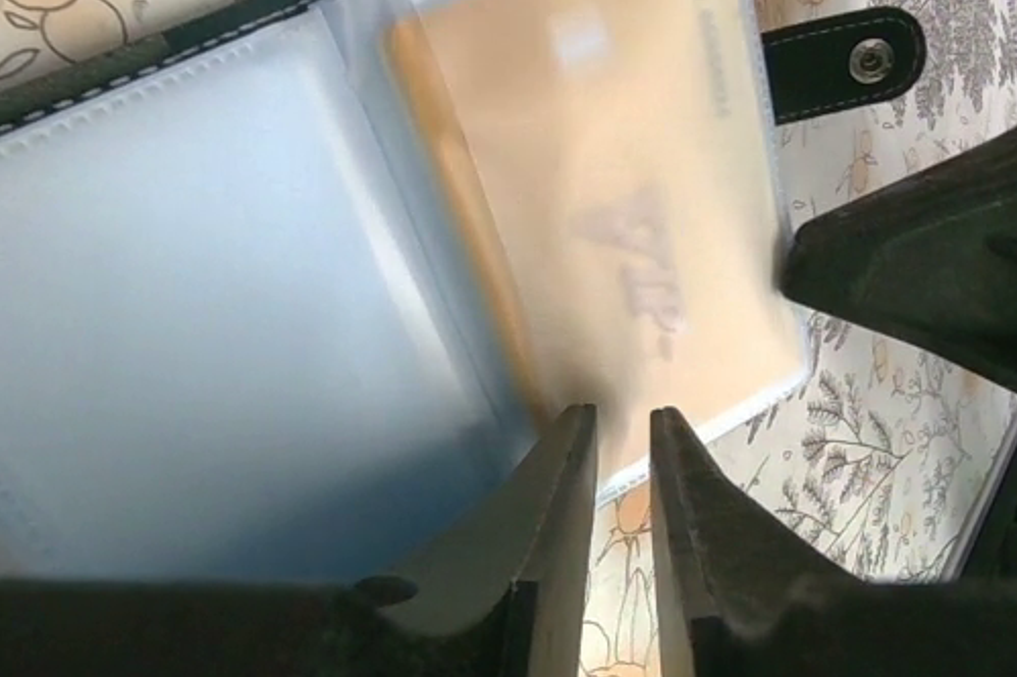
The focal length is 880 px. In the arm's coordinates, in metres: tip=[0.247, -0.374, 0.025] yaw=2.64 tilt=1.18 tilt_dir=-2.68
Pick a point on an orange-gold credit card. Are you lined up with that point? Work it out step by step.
Orange-gold credit card: pixel (575, 72)
Spot straight below the gripper: (610, 419)
Offset right in the picture ≈ -0.017 m
Offset up in the picture ≈ 0.054 m
Picture right, in the arm's axes = (cos(yaw), sin(yaw)) = (cos(2.64), sin(2.64)) = (-0.877, 0.481)
Picture up, in the arm's axes = (-sin(yaw), cos(yaw)) = (-0.481, -0.877)
Move = offset right × picture right + offset up × picture up = -0.017 × (-0.877, 0.481) + 0.054 × (-0.481, -0.877) = (-0.011, -0.056) m
Goal = tip + move = (0.247, -0.374) + (-0.011, -0.056) = (0.236, -0.430) m
Distance to move = √((-0.011)² + (-0.056)²) = 0.057 m
Lined up (within 0.02 m)? 0.057 ≥ 0.02, so no
